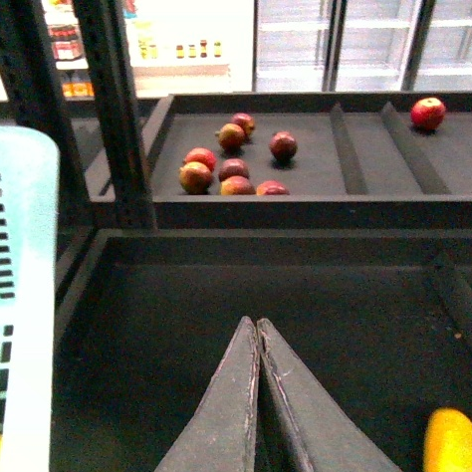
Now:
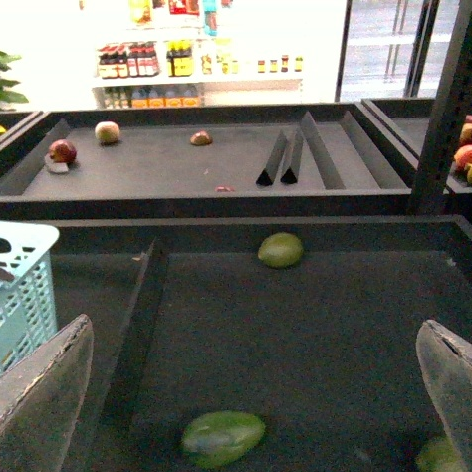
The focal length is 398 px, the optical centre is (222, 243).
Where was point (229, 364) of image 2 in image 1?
hidden
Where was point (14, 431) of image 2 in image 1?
on the gripper
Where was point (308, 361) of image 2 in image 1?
hidden
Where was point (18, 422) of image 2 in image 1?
on the gripper
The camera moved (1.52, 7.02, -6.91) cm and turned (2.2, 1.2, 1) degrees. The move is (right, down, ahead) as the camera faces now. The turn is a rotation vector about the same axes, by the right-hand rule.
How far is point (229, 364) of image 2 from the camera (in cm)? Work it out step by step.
Same point in image 1: hidden, so can't triangulate
Estimated depth: about 59.9 cm
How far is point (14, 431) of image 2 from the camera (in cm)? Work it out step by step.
Same point in image 1: it moves with the camera, so can't triangulate
Estimated depth: about 6.7 cm
